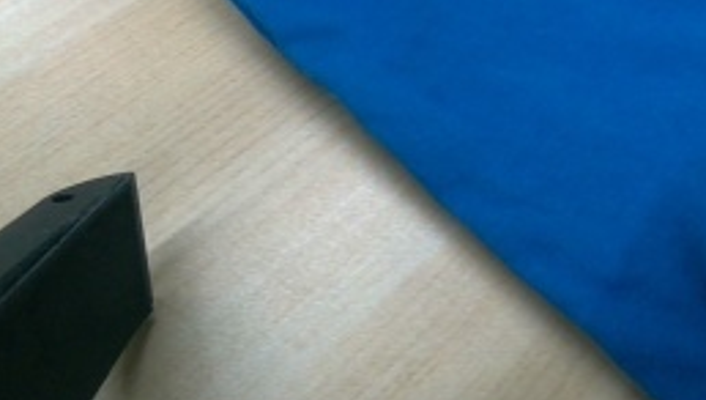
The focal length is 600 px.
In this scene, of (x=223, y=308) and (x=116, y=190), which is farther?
(x=223, y=308)

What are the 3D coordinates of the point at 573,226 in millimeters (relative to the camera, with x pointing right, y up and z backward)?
(38, -4, -101)

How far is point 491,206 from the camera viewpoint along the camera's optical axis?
103 millimetres

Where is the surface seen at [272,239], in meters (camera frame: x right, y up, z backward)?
(-0.014, -0.007, -0.103)

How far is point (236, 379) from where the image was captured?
95 mm

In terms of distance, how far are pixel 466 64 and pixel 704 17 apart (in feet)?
0.170

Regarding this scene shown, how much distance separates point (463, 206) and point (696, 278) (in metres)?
0.040

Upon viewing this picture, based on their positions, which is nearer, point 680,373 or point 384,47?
point 680,373

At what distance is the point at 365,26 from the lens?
0.117 metres

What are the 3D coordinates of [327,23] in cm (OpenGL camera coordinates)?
(-0.5, 3.5, -11.7)

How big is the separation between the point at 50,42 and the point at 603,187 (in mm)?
112

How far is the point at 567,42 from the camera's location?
115 millimetres

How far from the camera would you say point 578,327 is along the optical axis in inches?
3.75

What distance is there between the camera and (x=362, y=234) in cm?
10.3

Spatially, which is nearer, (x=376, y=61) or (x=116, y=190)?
(x=116, y=190)

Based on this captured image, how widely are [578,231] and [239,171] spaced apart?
0.199 feet

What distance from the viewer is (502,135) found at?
0.107m

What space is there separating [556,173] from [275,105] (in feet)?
0.177

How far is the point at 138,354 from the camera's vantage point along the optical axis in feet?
0.318

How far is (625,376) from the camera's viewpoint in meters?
0.093
